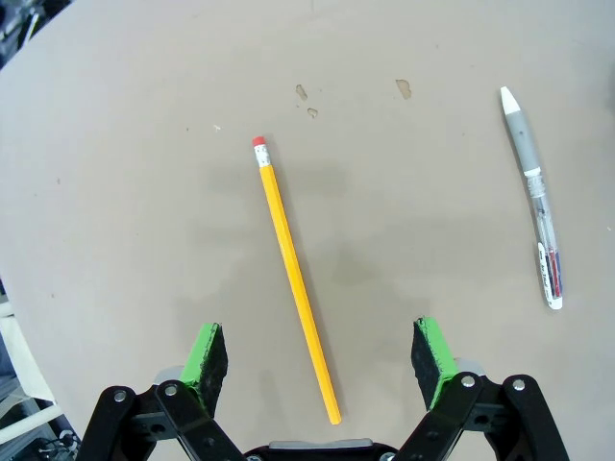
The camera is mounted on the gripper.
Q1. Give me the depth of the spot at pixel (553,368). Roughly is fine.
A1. 19 cm

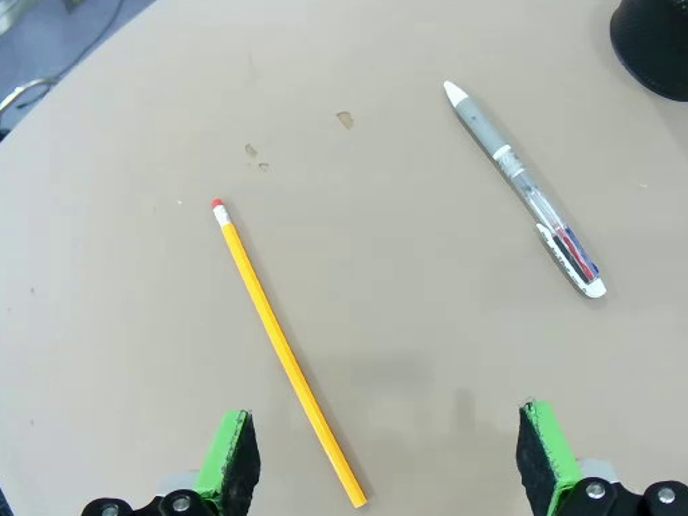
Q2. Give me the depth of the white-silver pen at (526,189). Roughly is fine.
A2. 24 cm

